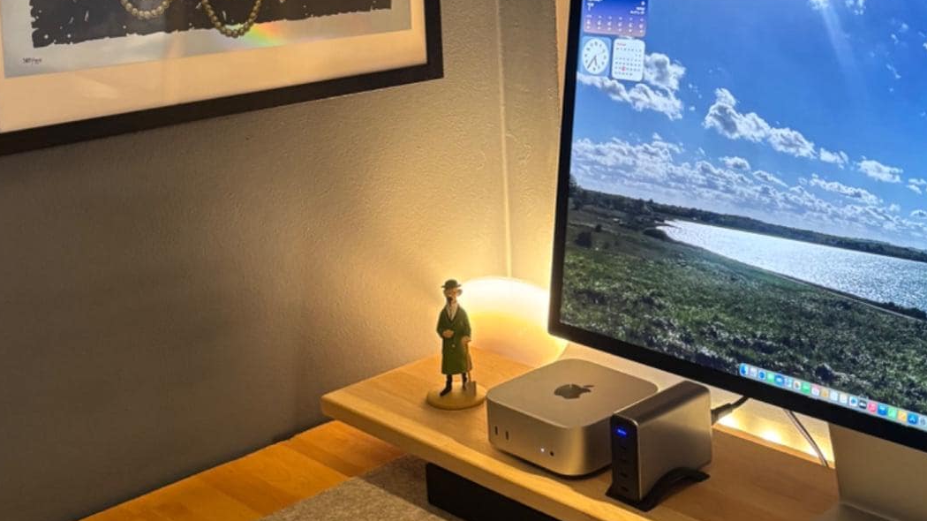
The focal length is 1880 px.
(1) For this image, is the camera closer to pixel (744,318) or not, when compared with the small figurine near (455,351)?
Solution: yep
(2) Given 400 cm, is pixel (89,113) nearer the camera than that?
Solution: yep
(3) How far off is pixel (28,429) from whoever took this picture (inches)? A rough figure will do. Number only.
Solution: 74
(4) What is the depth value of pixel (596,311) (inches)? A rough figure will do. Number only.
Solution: 71
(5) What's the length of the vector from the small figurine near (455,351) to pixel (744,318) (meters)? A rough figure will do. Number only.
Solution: 0.40
